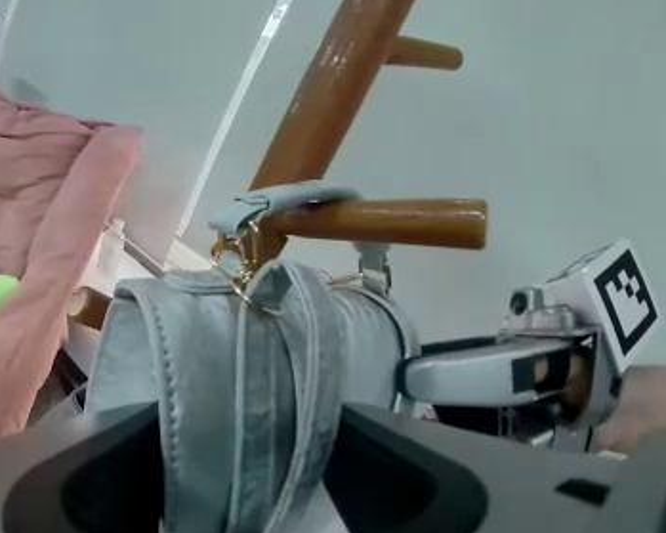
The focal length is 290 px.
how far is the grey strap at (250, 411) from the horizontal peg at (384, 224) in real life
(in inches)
3.2 in.
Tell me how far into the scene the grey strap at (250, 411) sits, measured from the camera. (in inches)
2.8 in.
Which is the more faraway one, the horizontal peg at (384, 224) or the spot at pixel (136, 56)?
The spot at pixel (136, 56).
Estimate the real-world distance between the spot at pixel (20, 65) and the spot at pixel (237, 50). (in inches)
50.3 in.
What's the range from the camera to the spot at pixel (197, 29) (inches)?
22.3 in.
